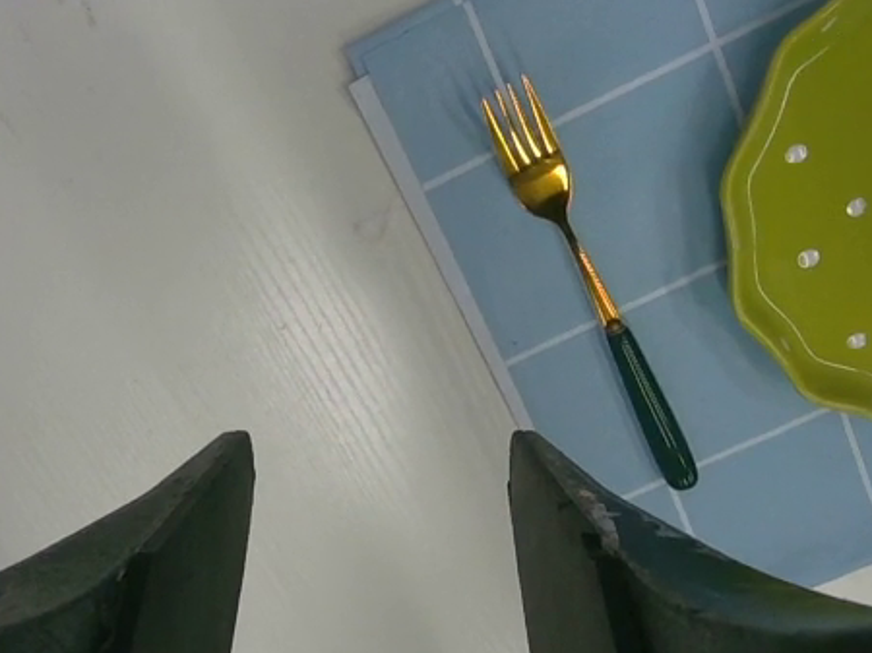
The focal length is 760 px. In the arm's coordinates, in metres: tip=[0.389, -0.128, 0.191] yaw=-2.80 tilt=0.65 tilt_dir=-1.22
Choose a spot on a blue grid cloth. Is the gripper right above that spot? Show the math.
Blue grid cloth: at (646, 18)
Spot straight below the gripper: (386, 299)
Offset right in the image ≈ 0.101 m
Offset up in the image ≈ 0.109 m
Image right, in the arm's axes = (cos(yaw), sin(yaw)) = (cos(-2.80), sin(-2.80)) = (-0.942, -0.335)
Image up, in the arm's axes = (-sin(yaw), cos(yaw)) = (0.335, -0.942)
Move = offset right × image right + offset up × image up = 0.101 × (-0.942, -0.335) + 0.109 × (0.335, -0.942) = (-0.059, -0.137) m
New position = tip + move = (0.389, -0.128) + (-0.059, -0.137) = (0.330, -0.265) m
Distance to move = √((-0.059)² + (-0.137)²) = 0.149 m
Lined up (within 0.02 m)? 0.149 ≥ 0.02, so no
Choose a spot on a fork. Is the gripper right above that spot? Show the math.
Fork: at (529, 155)
Spot straight below the gripper: (386, 299)
Offset right in the image ≈ 0.058 m
Offset up in the image ≈ 0.058 m
Image right, in the arm's axes = (cos(yaw), sin(yaw)) = (cos(-2.80), sin(-2.80)) = (-0.942, -0.335)
Image up, in the arm's axes = (-sin(yaw), cos(yaw)) = (0.335, -0.942)
Move = offset right × image right + offset up × image up = 0.058 × (-0.942, -0.335) + 0.058 × (0.335, -0.942) = (-0.035, -0.074) m
New position = tip + move = (0.389, -0.128) + (-0.035, -0.074) = (0.354, -0.202) m
Distance to move = √((-0.035)² + (-0.074)²) = 0.082 m
Lined up (within 0.02 m)? 0.082 ≥ 0.02, so no
